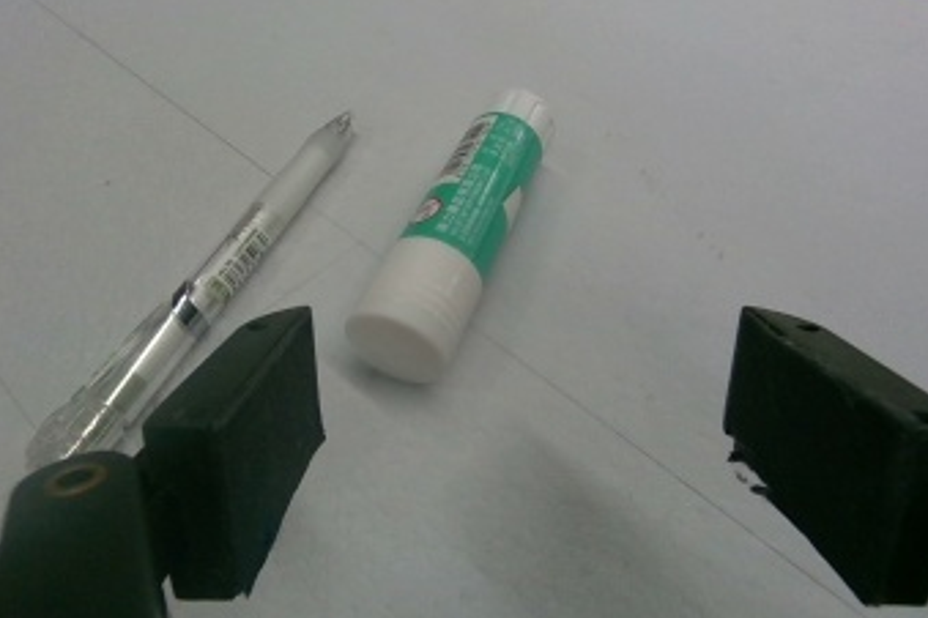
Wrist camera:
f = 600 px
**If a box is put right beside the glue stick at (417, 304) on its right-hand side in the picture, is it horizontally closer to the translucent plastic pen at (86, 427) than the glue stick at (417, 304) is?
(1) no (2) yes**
1

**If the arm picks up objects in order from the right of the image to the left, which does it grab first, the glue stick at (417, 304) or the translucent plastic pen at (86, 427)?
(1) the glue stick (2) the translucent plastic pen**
1

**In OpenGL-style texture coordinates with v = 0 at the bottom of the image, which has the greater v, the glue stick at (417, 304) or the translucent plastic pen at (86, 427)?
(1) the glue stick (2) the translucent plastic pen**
1

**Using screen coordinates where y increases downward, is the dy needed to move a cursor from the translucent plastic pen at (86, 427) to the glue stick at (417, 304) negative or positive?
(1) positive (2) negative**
2

